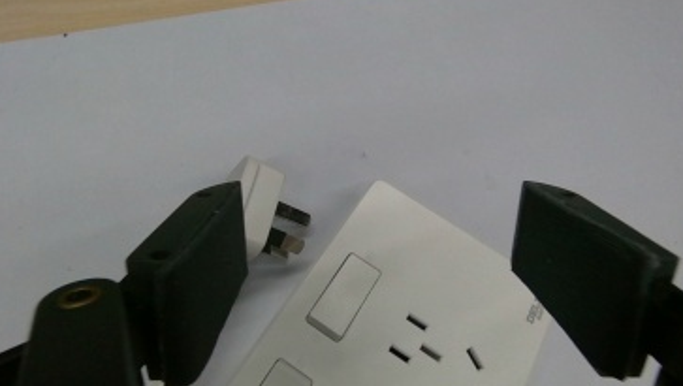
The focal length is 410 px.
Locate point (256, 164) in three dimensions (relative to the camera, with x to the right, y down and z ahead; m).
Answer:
(-0.031, -0.010, 0.153)

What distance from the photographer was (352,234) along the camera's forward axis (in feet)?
0.507

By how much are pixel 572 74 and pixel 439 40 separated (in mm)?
82

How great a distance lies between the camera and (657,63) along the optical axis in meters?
0.250

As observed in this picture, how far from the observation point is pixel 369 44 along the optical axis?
230 millimetres

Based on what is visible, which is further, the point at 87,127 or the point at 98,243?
the point at 87,127

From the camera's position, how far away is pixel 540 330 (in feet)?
0.477

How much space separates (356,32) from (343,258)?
14.2 cm

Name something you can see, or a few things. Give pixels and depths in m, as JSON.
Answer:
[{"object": "white plug", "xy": [270, 213], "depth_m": 0.149}]

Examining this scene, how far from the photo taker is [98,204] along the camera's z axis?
0.571ft

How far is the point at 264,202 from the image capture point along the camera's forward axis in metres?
0.149

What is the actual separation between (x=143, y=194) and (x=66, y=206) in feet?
0.099

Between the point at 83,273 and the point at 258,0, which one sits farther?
the point at 258,0

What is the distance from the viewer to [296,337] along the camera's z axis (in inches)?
5.35

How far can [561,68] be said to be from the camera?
0.239m

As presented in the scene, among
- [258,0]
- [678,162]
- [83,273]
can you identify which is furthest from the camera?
[258,0]

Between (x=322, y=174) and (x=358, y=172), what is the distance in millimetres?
17

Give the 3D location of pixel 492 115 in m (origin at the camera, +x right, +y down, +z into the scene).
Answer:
(0.081, -0.041, 0.217)
